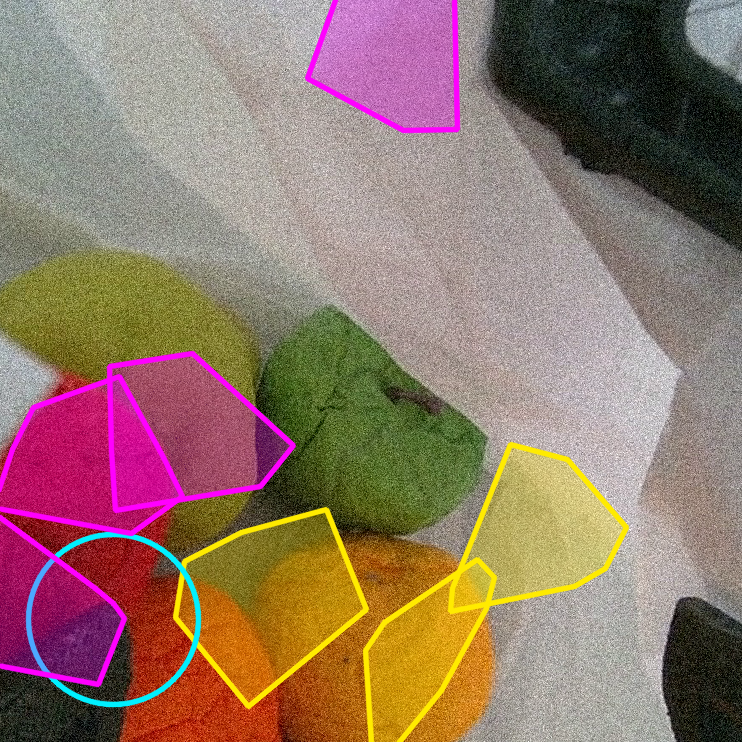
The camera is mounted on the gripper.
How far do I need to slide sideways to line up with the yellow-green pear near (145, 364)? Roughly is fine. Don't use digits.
left by two inches
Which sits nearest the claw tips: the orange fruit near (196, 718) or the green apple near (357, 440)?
the orange fruit
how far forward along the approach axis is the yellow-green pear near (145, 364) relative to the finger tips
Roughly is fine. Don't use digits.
two inches
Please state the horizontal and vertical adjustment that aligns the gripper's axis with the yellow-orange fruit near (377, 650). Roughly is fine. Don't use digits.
left by zero inches, down by two inches
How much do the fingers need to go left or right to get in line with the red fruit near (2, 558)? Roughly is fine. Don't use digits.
left by two inches
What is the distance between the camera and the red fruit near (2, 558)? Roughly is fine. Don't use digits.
three inches
